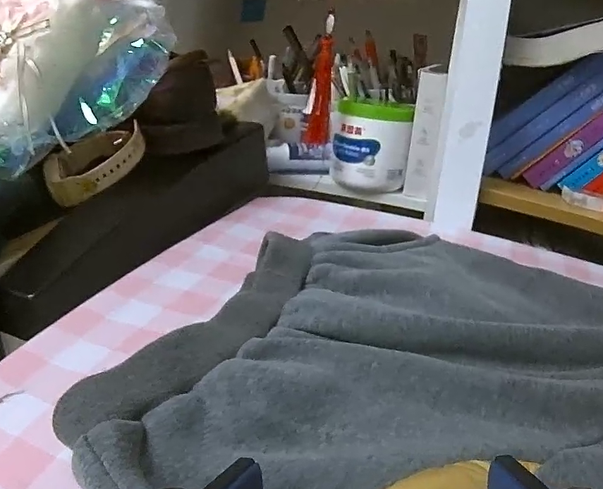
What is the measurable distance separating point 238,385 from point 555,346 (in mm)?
162

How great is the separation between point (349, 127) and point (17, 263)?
0.376m

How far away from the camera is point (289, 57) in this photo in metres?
0.711

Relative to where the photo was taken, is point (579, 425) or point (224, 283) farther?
point (224, 283)

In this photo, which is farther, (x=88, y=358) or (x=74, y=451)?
(x=88, y=358)

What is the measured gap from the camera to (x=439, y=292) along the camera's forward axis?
0.935 ft

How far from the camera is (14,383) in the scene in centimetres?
23.4

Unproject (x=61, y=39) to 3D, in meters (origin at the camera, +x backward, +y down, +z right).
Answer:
(-0.369, -0.170, -0.195)

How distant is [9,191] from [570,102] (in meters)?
0.539

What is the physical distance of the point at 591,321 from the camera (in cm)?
32.5

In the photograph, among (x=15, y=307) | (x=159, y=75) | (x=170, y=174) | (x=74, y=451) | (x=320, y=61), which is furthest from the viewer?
(x=320, y=61)

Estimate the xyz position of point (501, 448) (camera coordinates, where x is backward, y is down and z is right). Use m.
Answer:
(-0.191, 0.082, 0.081)

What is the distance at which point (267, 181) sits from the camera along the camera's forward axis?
0.599 m

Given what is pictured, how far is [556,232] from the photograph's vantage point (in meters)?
0.519

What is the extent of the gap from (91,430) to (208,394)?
0.053 m

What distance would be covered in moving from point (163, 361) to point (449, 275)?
176 mm

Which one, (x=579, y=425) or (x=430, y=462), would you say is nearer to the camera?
(x=430, y=462)

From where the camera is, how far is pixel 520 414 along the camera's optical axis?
215 millimetres

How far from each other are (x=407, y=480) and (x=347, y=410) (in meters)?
0.051

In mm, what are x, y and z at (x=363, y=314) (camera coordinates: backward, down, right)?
(-261, 35, 31)

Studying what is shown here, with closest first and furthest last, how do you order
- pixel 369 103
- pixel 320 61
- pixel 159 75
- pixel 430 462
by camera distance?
pixel 430 462
pixel 159 75
pixel 320 61
pixel 369 103

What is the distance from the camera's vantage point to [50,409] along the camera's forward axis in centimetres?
21.9

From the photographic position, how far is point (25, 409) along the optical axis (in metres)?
0.217
